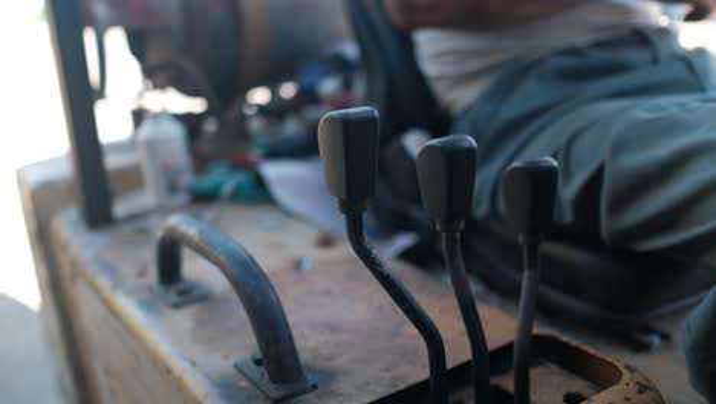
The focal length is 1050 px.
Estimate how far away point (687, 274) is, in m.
1.376
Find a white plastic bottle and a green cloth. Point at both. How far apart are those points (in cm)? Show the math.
White plastic bottle: at (164, 159), depth: about 193.7 cm
Green cloth: at (230, 184), depth: about 193.7 cm
Difference across the image: about 12.9 cm
Depth difference = 193.7 - 193.7 = 0.0 cm
Straight-line distance = sqrt(difference across the image^2 + depth difference^2) = sqrt(12.9^2 + 0.0^2) = 12.9 cm
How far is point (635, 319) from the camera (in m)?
1.371
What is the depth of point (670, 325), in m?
1.405
